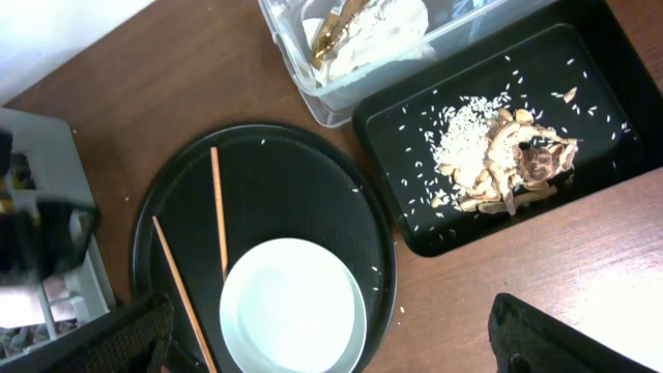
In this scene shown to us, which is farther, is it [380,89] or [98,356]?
[380,89]

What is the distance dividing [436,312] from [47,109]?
664 millimetres

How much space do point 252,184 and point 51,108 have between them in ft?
1.27

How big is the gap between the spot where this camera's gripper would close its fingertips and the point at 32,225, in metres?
0.28

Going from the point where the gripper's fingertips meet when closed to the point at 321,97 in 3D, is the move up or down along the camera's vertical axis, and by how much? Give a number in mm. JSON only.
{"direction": "up", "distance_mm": 134}

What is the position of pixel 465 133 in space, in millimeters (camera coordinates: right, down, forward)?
(156, -60, 381)

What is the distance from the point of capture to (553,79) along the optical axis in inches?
14.37

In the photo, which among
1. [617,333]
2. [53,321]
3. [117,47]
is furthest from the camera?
[117,47]

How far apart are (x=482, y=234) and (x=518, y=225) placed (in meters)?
0.04

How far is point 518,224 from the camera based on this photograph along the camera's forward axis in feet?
1.14

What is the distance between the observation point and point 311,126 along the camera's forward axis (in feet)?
1.41

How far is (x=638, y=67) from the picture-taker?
318 mm

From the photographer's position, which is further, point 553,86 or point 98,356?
point 553,86

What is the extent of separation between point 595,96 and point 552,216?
13.4 centimetres

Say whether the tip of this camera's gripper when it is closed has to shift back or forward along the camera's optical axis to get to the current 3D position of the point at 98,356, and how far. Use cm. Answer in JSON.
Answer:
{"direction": "back", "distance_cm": 2.8}

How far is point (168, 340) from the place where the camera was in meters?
0.10

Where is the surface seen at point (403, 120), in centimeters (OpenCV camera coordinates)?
(8.9, -7.7, 40.1)

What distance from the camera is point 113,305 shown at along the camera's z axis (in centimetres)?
47.6

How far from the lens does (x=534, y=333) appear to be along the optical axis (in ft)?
0.24

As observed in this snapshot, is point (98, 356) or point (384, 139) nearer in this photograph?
point (98, 356)

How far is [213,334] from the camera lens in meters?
0.44

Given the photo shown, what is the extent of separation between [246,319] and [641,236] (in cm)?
44.4

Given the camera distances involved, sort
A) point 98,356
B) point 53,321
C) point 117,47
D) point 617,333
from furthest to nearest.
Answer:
point 117,47, point 53,321, point 617,333, point 98,356

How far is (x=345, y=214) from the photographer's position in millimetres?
409

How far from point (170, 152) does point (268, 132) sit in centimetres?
15.9

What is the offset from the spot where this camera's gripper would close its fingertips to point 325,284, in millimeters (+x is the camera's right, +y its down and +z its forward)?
(-3, 85, 314)

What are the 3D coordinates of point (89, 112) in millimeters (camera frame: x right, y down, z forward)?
(-376, -115, 523)
